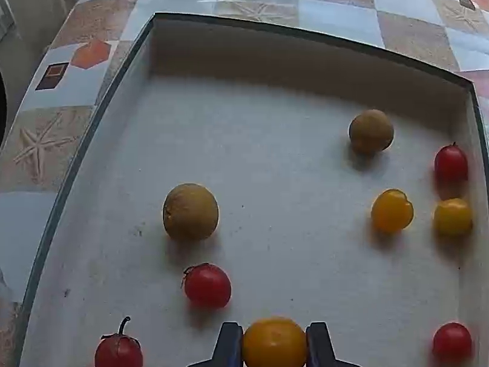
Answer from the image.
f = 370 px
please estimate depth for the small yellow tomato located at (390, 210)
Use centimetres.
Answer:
The depth is 18.0 centimetres.
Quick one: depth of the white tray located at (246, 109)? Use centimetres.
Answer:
21.2 centimetres, roughly.
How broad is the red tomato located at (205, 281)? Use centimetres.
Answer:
Somewhere near 2.1 centimetres.
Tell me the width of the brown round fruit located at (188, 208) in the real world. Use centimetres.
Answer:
Around 2.5 centimetres, I'd say.
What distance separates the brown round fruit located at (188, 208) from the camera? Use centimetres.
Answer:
Approximately 16.0 centimetres.
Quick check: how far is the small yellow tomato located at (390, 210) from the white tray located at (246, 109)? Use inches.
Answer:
It comes to 4.0 inches.
